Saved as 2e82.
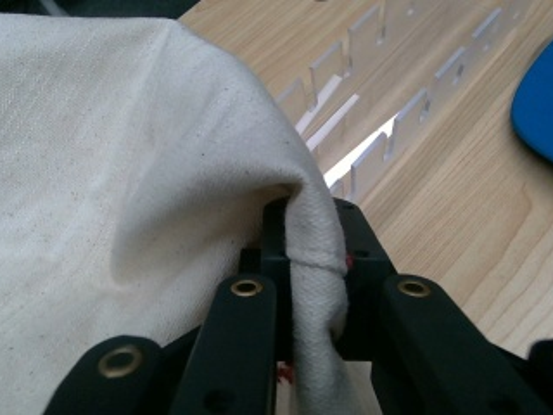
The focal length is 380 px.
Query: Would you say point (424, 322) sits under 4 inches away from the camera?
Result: yes
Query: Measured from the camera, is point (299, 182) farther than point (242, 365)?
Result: yes
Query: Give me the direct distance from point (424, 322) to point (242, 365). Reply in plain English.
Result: About 1.3 inches.
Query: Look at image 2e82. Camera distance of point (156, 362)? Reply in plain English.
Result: That's 2.4 inches.
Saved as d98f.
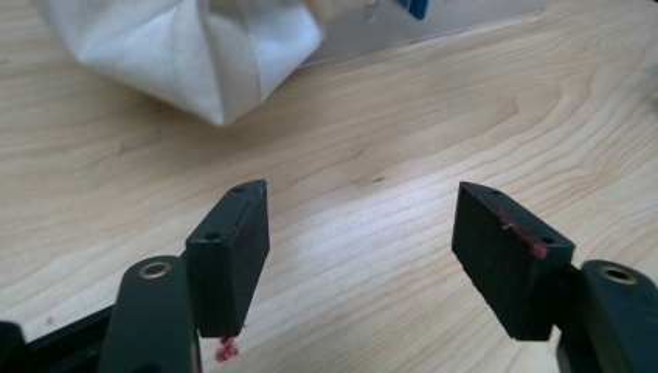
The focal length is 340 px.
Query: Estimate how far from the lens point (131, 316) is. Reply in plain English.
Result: 2.2 inches.
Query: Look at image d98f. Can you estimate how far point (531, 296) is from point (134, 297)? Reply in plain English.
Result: They're about 3.2 inches apart.
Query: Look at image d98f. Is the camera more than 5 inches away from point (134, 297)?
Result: no
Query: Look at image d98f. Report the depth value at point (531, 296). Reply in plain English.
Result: Looks like 2.9 inches.
